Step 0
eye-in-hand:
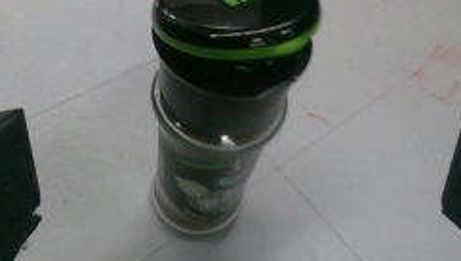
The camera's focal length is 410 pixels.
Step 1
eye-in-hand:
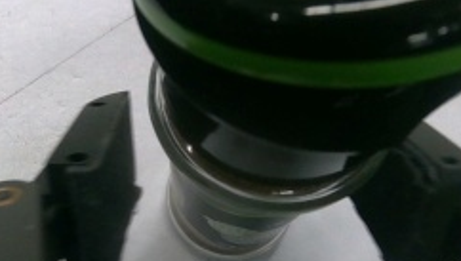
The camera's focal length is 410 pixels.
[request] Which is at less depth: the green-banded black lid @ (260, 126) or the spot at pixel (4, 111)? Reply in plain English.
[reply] Of the green-banded black lid @ (260, 126) and the spot at pixel (4, 111), nearest the camera position is the green-banded black lid @ (260, 126).
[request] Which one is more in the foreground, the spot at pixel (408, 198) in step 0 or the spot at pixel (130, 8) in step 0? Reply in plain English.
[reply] Between the spot at pixel (130, 8) in step 0 and the spot at pixel (408, 198) in step 0, the nearer to the camera turns out to be the spot at pixel (408, 198) in step 0.
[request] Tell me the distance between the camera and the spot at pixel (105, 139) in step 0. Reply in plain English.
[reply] The camera is separated from the spot at pixel (105, 139) in step 0 by 20.2 cm.
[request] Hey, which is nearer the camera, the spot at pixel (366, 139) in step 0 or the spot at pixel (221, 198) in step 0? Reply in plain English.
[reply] Of the spot at pixel (366, 139) in step 0 and the spot at pixel (221, 198) in step 0, the camera is closer to the spot at pixel (221, 198) in step 0.
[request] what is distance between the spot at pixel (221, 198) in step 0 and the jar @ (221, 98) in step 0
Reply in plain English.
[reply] The 3D distance between the spot at pixel (221, 198) in step 0 and the jar @ (221, 98) in step 0 comes to 5.9 cm.
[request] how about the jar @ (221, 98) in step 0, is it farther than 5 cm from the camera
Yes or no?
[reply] yes
